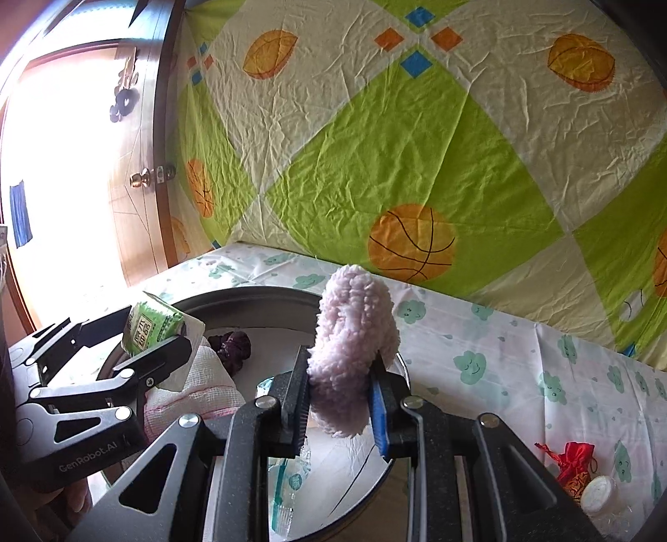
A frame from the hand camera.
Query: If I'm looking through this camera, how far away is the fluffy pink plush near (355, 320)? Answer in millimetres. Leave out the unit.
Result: 97
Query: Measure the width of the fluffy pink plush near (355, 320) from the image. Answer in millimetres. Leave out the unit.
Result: 35
